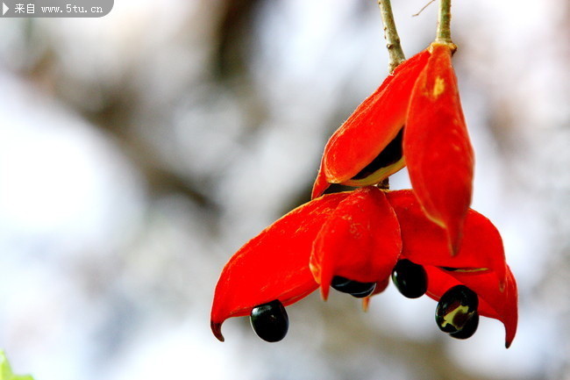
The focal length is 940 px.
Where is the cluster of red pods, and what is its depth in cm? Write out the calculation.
Position in the image: (384, 218)
Edge pixels: (221, 340), (468, 142)
Size in the image = sqrt((468 - 221)**2 + (340 - 142)**2) = 317 px
Real size ~ 9.0 cm
Distance = focal length * real size / size in the image = 940 * 9.0 / 317 = 26.7 cm
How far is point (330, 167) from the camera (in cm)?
27.3
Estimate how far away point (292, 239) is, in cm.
27.9
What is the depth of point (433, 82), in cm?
24.4
